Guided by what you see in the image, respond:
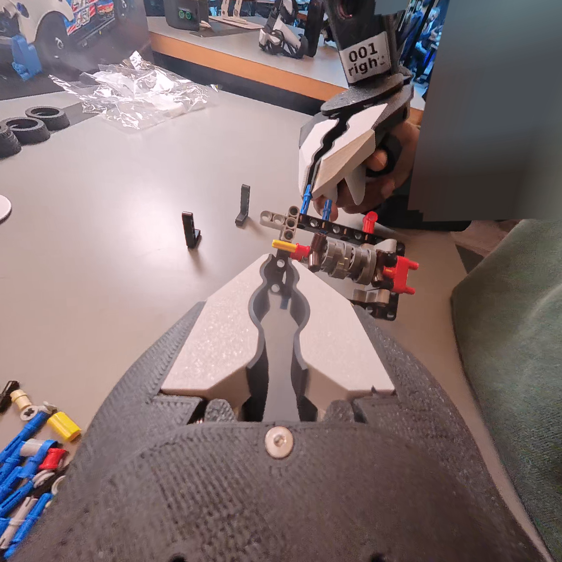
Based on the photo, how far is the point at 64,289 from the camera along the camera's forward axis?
0.184m

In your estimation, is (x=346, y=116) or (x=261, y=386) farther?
(x=346, y=116)

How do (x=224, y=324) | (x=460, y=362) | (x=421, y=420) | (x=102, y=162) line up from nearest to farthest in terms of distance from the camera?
(x=421, y=420) < (x=224, y=324) < (x=460, y=362) < (x=102, y=162)

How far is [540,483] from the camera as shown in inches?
5.67

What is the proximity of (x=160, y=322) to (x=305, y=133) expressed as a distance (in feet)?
0.663

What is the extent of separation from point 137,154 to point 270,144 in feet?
0.704

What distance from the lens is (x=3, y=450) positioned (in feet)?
0.391

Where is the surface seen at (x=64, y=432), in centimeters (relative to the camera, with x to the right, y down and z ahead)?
(-11.6, 8.1, 12.6)

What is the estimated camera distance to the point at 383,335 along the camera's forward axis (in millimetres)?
82

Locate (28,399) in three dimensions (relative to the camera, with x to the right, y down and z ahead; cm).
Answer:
(-14.8, 6.9, 13.8)

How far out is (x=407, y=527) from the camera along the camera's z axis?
0.040 meters

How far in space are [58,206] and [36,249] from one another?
0.202 ft

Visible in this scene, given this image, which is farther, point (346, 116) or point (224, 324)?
point (346, 116)

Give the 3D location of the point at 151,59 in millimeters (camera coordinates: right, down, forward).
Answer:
(-277, -472, 503)

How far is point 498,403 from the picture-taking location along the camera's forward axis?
17.4cm

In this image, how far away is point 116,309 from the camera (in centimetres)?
18.1

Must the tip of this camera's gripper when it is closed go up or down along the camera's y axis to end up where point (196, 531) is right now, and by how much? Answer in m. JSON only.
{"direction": "down", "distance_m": 0.056}

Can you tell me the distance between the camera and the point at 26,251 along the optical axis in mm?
199

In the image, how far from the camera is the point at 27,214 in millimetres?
223

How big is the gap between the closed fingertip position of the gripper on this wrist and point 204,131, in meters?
0.375

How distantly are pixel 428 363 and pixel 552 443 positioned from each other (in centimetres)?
7.6

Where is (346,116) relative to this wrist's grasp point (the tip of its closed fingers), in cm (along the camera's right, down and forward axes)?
(5.9, -13.3, 6.0)

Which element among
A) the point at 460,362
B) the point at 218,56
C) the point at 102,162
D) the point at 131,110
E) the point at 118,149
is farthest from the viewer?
the point at 218,56

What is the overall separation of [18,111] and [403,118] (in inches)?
19.90

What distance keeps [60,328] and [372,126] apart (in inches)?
10.32

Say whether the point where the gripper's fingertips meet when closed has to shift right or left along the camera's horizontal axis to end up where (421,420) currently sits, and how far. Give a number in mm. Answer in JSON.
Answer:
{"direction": "right", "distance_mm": 35}

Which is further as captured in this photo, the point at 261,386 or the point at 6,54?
the point at 6,54
